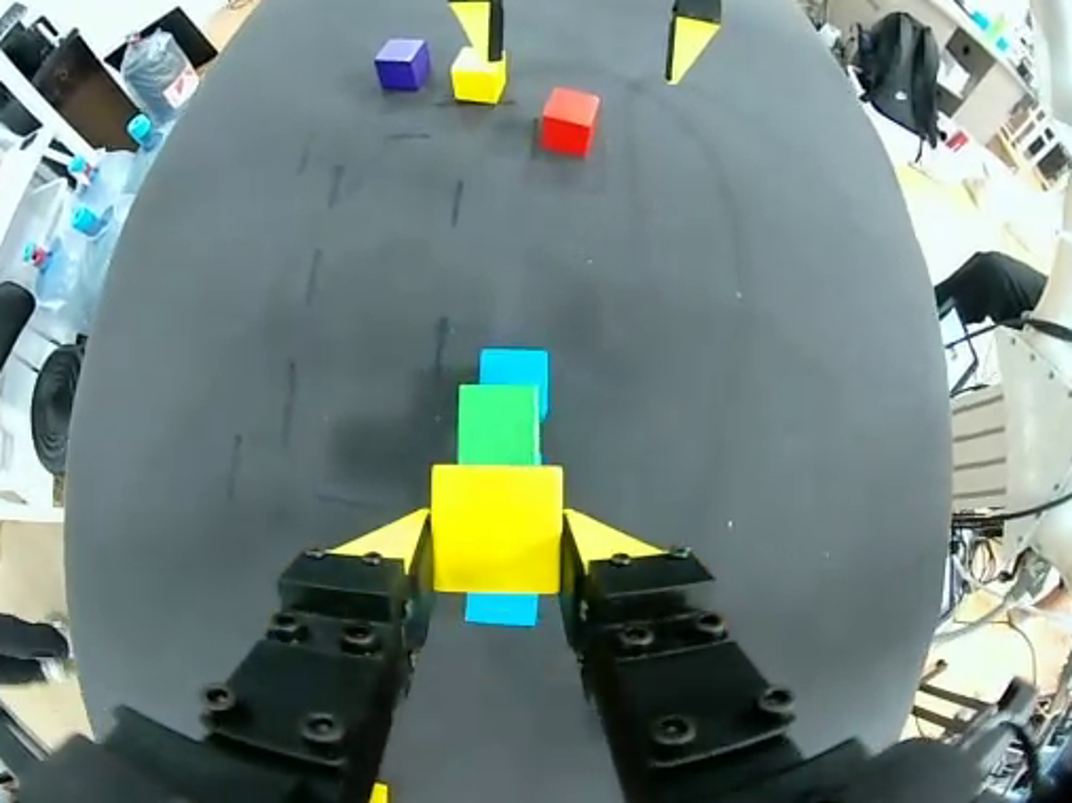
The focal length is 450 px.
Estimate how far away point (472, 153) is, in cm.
27.0
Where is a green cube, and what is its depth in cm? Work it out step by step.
Location: (497, 413)
Edge pixels: (457, 424), (538, 424)
Apparent size = 538 - 457 = 81 px
Actual size ≈ 3.0 cm
Distance = focal length * actual size / apparent size = 450 * 3.0 / 81 = 16.7 cm
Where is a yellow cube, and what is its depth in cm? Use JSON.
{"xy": [502, 501], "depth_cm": 10.8}
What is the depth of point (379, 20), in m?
0.329
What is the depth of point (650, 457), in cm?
21.2
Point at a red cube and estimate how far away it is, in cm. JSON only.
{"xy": [571, 110], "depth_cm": 24.1}
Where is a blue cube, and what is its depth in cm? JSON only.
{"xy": [525, 368], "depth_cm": 19.7}
